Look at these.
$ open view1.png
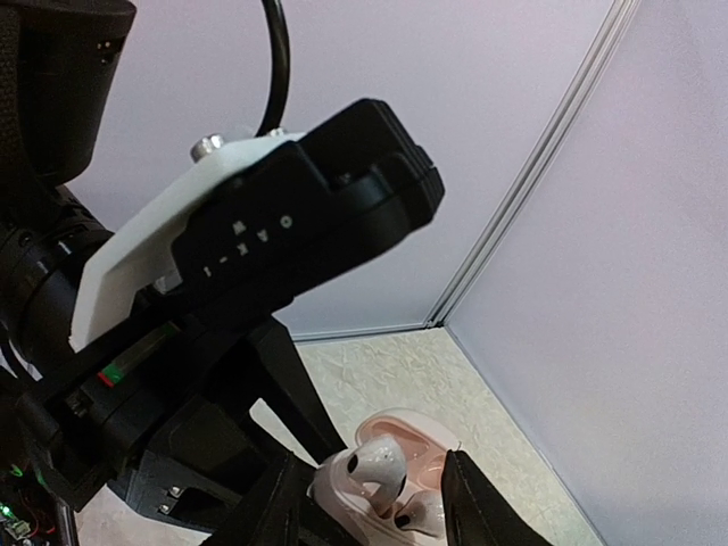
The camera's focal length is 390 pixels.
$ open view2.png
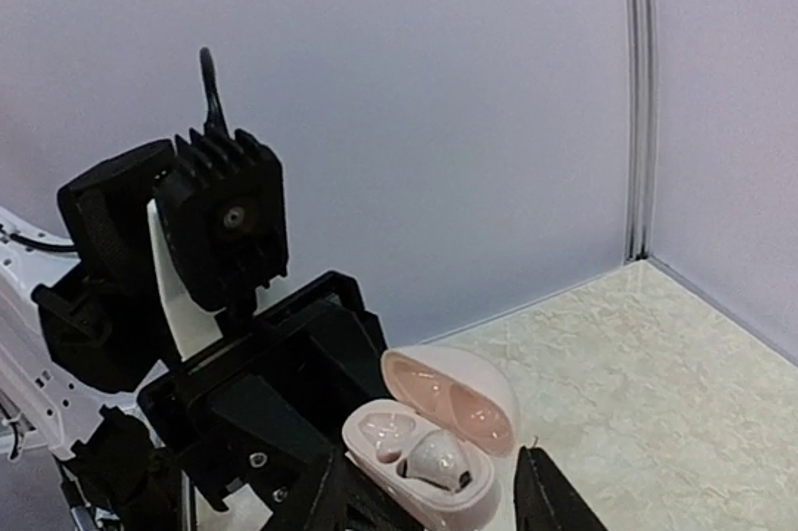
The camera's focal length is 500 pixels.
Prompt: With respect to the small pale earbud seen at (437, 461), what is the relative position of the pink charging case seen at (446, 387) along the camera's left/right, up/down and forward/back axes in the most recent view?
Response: Right: 0.2cm, up: 1.5cm and forward: 1.2cm.

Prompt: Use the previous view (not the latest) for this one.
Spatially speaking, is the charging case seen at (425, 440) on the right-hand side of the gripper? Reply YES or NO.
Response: YES.

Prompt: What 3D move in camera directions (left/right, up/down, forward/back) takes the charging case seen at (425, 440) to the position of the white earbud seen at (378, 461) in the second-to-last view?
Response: Left: 1.5cm, down: 0.2cm and back: 1.0cm.

